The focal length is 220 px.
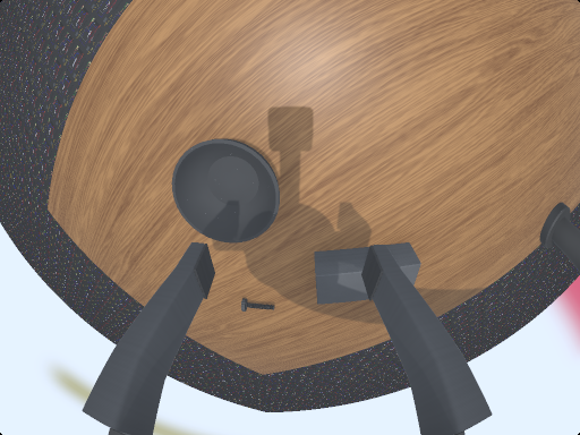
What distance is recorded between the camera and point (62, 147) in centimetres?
18.8

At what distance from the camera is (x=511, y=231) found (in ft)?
0.727

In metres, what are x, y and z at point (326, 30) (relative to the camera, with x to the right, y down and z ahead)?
(0.030, -0.150, 0.134)

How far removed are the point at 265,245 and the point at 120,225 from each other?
0.683 feet

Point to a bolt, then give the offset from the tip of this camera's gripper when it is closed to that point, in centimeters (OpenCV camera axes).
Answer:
(254,305), offset (-4.9, 9.8, 17.1)

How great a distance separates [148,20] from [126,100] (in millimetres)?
85

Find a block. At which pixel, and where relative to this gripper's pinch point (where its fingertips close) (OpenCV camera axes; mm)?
(347,271), offset (58, 30, 93)

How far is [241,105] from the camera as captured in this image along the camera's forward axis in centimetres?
17.3

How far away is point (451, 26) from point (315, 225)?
25.0 cm

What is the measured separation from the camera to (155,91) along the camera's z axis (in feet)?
0.534

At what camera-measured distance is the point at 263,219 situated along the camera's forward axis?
20.4cm

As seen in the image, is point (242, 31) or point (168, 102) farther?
point (168, 102)

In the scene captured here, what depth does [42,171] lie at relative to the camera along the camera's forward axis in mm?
1000

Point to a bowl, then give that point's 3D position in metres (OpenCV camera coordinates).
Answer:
(225, 190), at (-0.062, -0.026, 0.212)

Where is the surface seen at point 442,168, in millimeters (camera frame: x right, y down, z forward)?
(155, -50, 189)

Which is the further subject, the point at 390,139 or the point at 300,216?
the point at 300,216

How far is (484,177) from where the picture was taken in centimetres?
18.7

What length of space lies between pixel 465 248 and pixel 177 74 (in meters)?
0.391

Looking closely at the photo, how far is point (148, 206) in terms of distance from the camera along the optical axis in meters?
0.231
